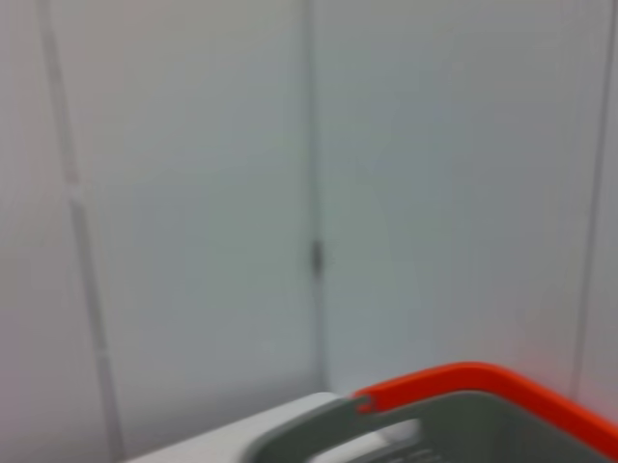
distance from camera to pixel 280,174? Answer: Estimated at 75.2 centimeters.
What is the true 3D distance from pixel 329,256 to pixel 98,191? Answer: Roughly 30.1 centimeters in a straight line.
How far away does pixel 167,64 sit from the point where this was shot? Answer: Looks like 66.2 centimeters.
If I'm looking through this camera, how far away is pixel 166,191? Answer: Roughly 70.6 centimeters.
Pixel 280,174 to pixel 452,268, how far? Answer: It comes to 26.7 centimeters.
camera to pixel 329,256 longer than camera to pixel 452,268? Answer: Yes.
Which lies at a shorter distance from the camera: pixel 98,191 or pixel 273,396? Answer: I'd say pixel 98,191.
